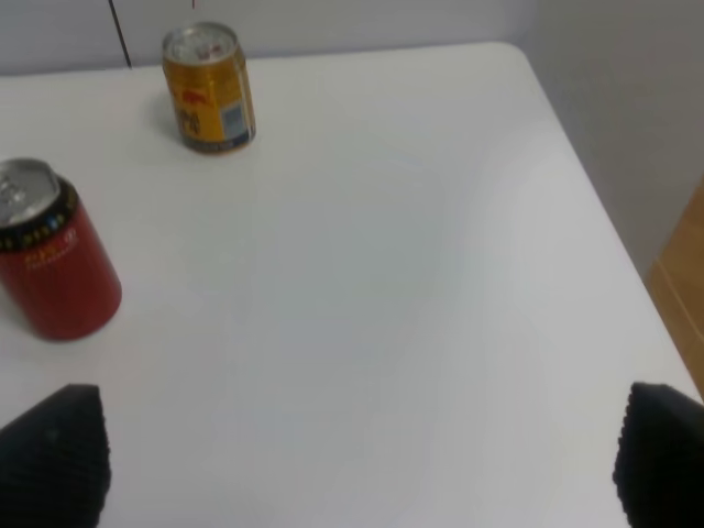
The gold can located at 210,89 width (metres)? 0.062 m.
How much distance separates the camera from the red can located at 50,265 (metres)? 0.391 m.
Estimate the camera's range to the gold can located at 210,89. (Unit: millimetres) 517 mm.
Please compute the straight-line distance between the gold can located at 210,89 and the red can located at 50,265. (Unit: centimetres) 19.6 cm.
